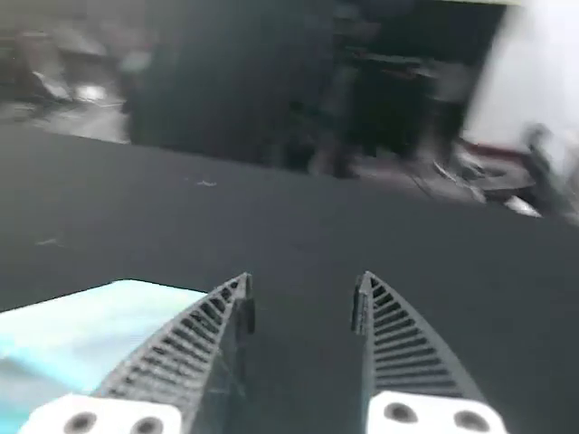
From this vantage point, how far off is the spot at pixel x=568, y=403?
301 mm.
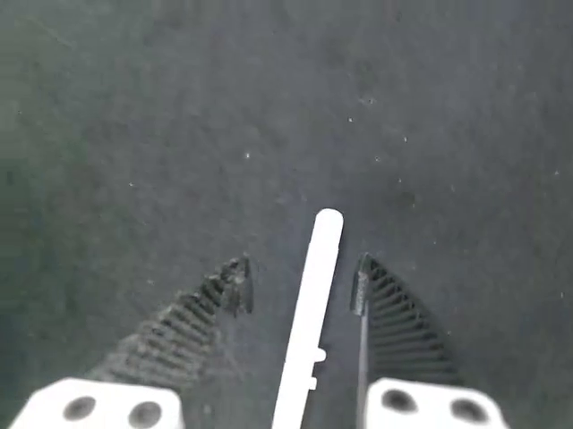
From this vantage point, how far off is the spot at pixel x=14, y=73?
162 mm.
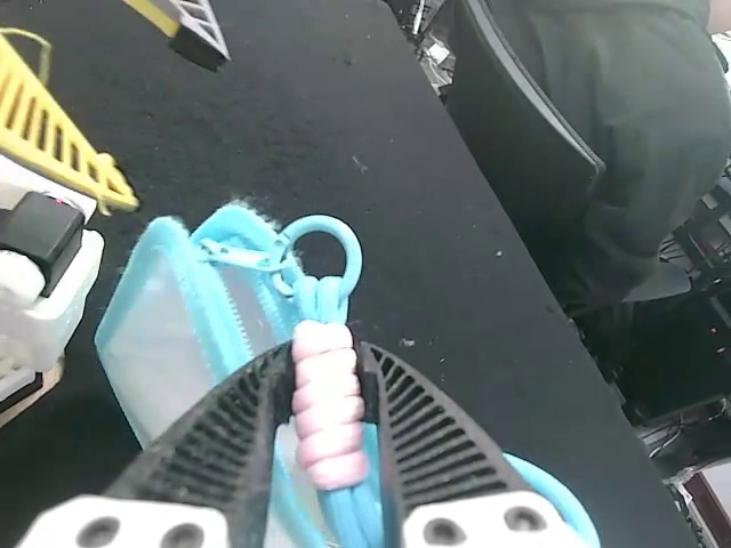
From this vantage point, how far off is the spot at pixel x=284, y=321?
159 mm.
